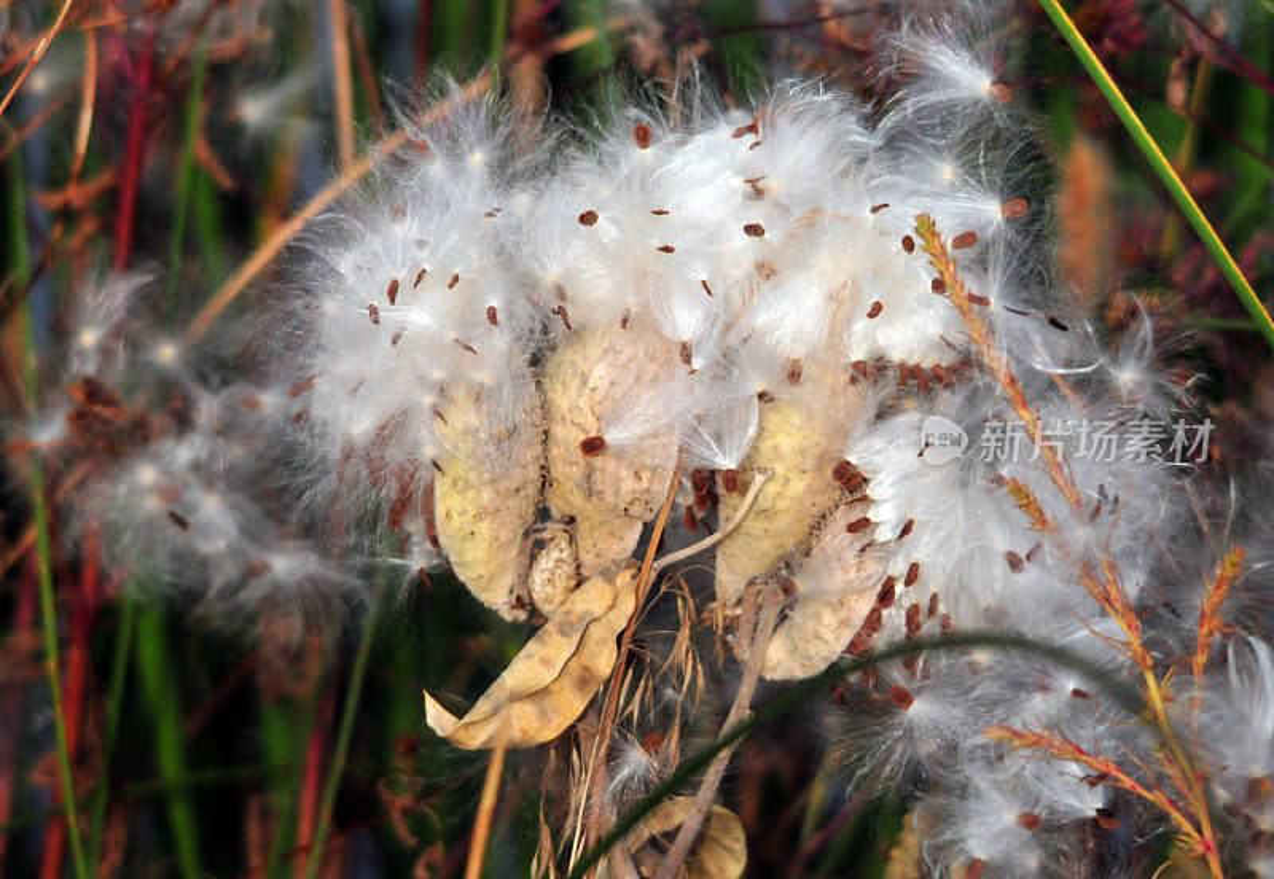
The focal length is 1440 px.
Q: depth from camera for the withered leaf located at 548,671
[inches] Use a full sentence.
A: Along the camera's viewing axis, the withered leaf located at 548,671 is 17.4 inches out.
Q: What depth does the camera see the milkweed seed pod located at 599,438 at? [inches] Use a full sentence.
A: The camera is separated from the milkweed seed pod located at 599,438 by 17.2 inches.
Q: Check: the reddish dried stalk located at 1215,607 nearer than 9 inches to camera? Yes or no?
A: No
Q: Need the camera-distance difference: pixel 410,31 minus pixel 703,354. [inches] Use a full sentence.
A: The depth of pixel 410,31 exceeds that of pixel 703,354 by 7.0 inches.
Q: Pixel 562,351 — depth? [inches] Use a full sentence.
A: From the viewpoint of this photo, pixel 562,351 is 17.8 inches away.
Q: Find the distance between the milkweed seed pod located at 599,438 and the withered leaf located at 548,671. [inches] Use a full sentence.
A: distance from the milkweed seed pod located at 599,438 to the withered leaf located at 548,671 is roughly 2.9 inches
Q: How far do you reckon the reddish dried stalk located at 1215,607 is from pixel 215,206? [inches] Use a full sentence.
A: Between the reddish dried stalk located at 1215,607 and pixel 215,206, the distance is 16.9 inches.
